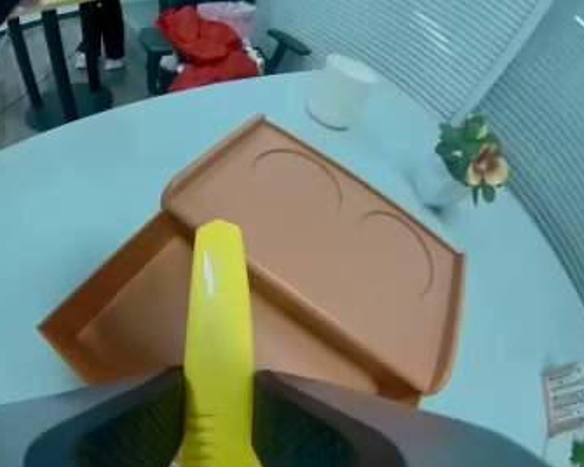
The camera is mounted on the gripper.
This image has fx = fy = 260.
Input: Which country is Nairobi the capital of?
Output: Nairobi is the capital of Kenya.
Input: Tell me the distance from the viewpoint to the yellow utility knife seen at x=215, y=382. (Unit: cm)
Output: 9.5 cm
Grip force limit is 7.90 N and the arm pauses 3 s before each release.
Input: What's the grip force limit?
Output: The grip force limit is 7.90 N.
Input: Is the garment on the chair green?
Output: No, it's red.
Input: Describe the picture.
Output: A gripper holds a long yellow object over an open brown box on a pale table, with a white cup and a potted flower behind it.
Input: Could you check which is nearer to the camera, the spot at x=74, y=159 or the spot at x=211, y=422?
Output: the spot at x=211, y=422
Input: How far does the camera sit from the spot at x=246, y=194? (Unit: cm)
Output: 19.8 cm
Input: How far off is the spot at x=314, y=133 from whoever took this picture? (Unit: cm)
Output: 39.9 cm
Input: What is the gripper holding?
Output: A long yellow object.
